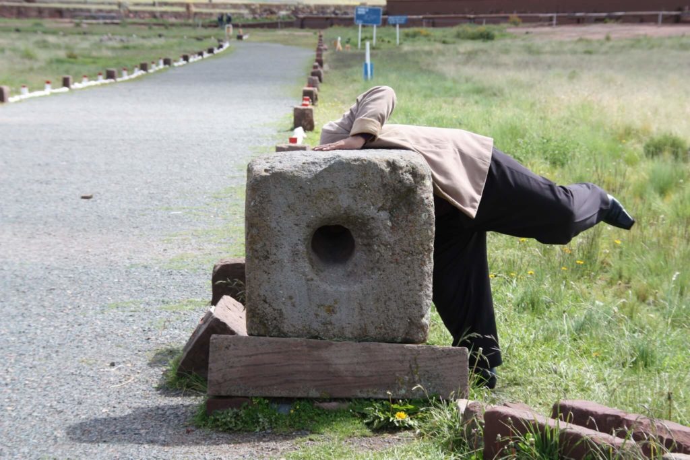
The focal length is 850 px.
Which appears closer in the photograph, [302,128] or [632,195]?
[632,195]

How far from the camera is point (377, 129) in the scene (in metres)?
4.05

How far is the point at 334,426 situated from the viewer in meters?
3.77

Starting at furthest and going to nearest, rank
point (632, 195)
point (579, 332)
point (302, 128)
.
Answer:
1. point (302, 128)
2. point (632, 195)
3. point (579, 332)

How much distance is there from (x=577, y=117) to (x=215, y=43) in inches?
1374

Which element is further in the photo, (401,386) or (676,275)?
(676,275)

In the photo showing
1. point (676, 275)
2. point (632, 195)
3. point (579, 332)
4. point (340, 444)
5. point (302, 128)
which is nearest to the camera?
point (340, 444)

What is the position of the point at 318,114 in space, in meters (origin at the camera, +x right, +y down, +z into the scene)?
(-0.46, -1.99, 14.73)

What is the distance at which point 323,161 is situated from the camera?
12.5ft

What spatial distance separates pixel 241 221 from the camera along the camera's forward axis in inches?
316

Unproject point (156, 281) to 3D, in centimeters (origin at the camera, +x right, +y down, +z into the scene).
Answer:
(-138, 38, 627)

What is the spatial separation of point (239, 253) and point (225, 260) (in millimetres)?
1735

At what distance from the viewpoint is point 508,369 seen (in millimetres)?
4461

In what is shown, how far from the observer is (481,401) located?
3.73 meters

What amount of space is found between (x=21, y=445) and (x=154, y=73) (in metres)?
23.4

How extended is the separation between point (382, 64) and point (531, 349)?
25.2 metres

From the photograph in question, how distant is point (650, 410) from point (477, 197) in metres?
1.24

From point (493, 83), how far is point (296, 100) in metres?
5.14

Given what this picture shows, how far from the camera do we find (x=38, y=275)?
21.3 feet

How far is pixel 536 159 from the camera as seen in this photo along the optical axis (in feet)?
33.3

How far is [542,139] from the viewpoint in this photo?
11070mm

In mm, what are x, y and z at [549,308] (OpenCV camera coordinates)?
(1315, 503, 5492)

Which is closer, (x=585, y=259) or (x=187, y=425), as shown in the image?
(x=187, y=425)
